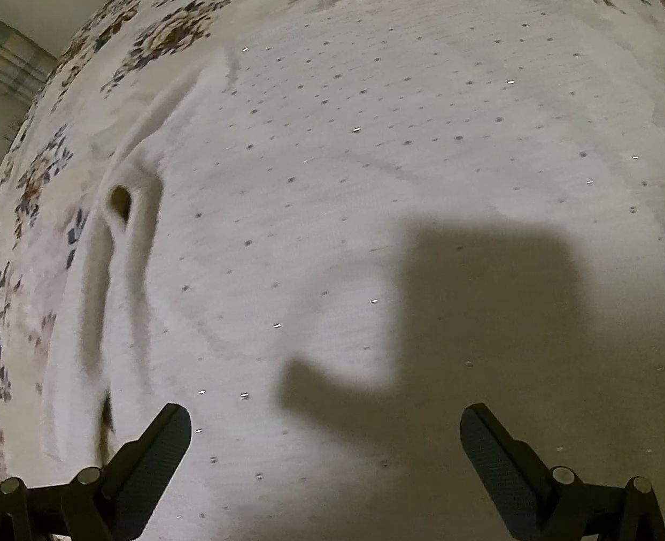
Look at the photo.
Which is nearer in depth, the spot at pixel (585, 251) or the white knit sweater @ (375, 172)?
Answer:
spot at pixel (585, 251)
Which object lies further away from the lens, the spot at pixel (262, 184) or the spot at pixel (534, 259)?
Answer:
spot at pixel (262, 184)
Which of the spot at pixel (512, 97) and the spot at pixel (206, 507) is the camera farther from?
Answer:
spot at pixel (512, 97)
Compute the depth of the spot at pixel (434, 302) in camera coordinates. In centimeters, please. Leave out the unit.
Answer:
16.3
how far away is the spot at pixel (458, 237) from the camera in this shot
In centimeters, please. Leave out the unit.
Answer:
16.9
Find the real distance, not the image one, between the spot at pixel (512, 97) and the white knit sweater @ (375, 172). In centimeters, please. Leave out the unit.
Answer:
11.8
